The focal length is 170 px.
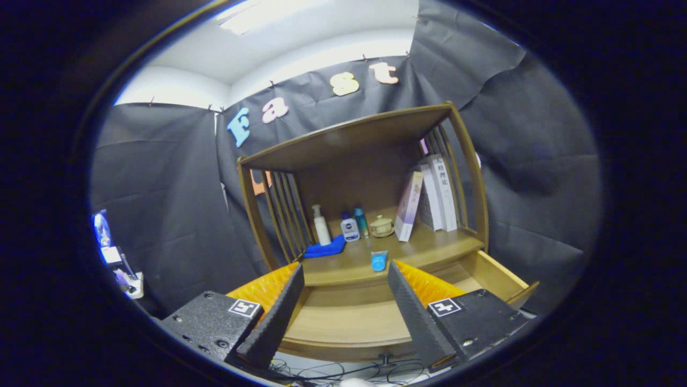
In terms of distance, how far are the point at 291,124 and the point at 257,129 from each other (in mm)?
287

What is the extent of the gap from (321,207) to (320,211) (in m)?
0.021

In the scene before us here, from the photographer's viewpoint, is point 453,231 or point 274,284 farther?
point 453,231

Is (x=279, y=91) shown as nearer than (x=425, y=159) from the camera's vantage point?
No

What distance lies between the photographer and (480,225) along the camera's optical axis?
320mm

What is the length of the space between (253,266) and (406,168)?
1228mm

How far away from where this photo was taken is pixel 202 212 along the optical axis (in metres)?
0.779

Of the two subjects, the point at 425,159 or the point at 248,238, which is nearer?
the point at 425,159

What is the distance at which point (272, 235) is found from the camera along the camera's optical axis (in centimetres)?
101.1

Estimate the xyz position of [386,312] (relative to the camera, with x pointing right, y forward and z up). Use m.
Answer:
(0.092, 0.314, -0.320)

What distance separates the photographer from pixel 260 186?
1.008 metres

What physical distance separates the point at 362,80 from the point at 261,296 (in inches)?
54.04

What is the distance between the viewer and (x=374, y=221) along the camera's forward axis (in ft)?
2.120

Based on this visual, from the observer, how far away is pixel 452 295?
0.240 feet

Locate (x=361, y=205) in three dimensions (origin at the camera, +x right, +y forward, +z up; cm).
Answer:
(5.1, 67.1, -3.9)

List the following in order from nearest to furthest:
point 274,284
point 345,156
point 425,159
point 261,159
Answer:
point 274,284 → point 261,159 → point 425,159 → point 345,156

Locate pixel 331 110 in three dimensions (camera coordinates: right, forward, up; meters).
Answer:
(-0.112, 1.005, 0.647)

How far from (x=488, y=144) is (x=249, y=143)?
152.4 centimetres

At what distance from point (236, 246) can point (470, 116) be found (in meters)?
1.749

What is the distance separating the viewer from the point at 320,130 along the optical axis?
34.4cm

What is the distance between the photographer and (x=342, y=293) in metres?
0.451

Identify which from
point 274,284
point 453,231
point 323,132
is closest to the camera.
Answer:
point 274,284

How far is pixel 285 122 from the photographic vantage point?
103.0 centimetres
